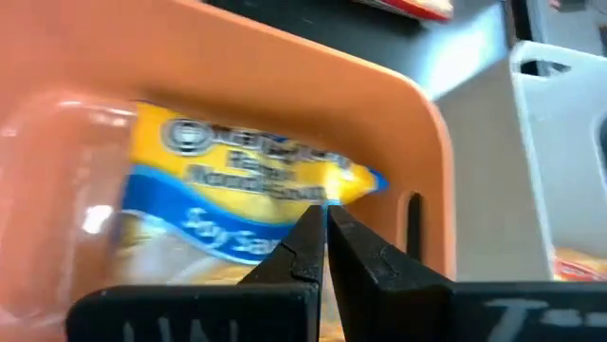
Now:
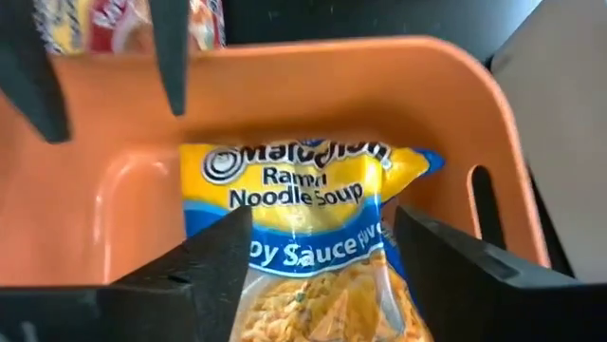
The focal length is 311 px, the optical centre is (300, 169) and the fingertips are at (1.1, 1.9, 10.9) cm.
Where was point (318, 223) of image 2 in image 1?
[276, 215]
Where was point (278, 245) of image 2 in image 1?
[231, 229]
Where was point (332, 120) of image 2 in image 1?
[300, 122]
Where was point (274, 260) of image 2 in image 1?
[225, 244]
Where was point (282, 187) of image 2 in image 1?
[245, 173]
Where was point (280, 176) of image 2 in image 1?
[244, 162]
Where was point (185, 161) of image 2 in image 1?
[141, 121]
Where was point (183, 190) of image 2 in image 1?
[134, 151]
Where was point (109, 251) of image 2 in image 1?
[13, 196]
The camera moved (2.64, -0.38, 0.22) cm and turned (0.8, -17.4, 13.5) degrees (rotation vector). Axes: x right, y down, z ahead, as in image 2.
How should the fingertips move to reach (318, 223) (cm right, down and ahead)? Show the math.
Match in image 1: (276, 215)
Lens distortion: small
Corrected for the turn = (276, 215) rotated by (-0.8, 17.4, -13.5) degrees = (383, 214)
Parallax in x = 383 - 318 = 65 px
Pixels from centre = 383 - 300 = 83 px
Depth = (focal length * move right - pixels from centre * move ahead) / parallax = (311 * 2.64 - 83 * 0.22) / 65 = (821.04 - 18.26) / 65 = 802.78 / 65 = 12.4 cm
Right of the camera = (x - centre x) * depth / focal length = (318 - 300) * 12.4 / 311 = 0.7 cm
Down from the camera = (y - centre y) * depth / focal length = (223 - 169) * 12.4 / 311 = 2.2 cm
From the fingertips = (right, down, depth) - fingertips = (0.7, 2.2, 12.4) - (1.1, 1.9, 10.9) = (-0.4, 0.3, 1.5) cm
Would closing now pinch that exact spot? maybe
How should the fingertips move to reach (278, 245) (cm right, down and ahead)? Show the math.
Match in image 1: (231, 229)
Lens distortion: small
Corrected for the turn = (231, 229) rotated by (-0.8, 17.4, -13.5) degrees = (342, 236)
Parallax in x = 342 - 278 = 64 px
Pixels from centre = 342 - 300 = 42 px
Depth = (focal length * move right - pixels from centre * move ahead) / parallax = (311 * 2.64 - 42 * 0.22) / 64 = (821.04 - 9.24) / 64 = 811.8 / 64 = 12.7 cm
Right of the camera = (x - centre x) * depth / focal length = (278 - 300) * 12.7 / 311 = -0.9 cm
Down from the camera = (y - centre y) * depth / focal length = (245 - 169) * 12.7 / 311 = 3.1 cm
From the fingertips = (right, down, depth) - fingertips = (-0.9, 3.1, 12.7) - (1.1, 1.9, 10.9) = (-2.0, 1.2, 1.8) cm
Would closing now pinch that exact spot? no
